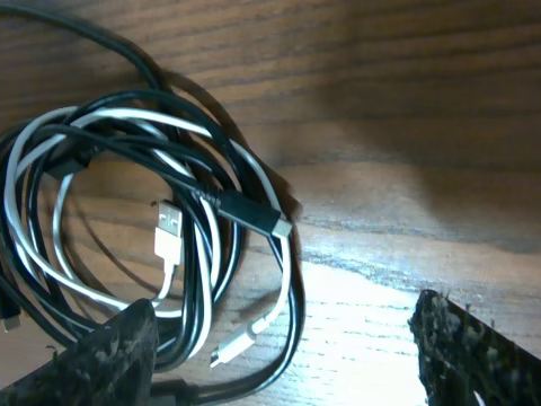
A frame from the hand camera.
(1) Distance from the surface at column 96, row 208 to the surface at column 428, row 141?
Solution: Approx. 0.149 meters
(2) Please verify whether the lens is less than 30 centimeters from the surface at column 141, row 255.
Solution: Yep
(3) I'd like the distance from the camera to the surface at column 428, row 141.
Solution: Approx. 0.118 meters
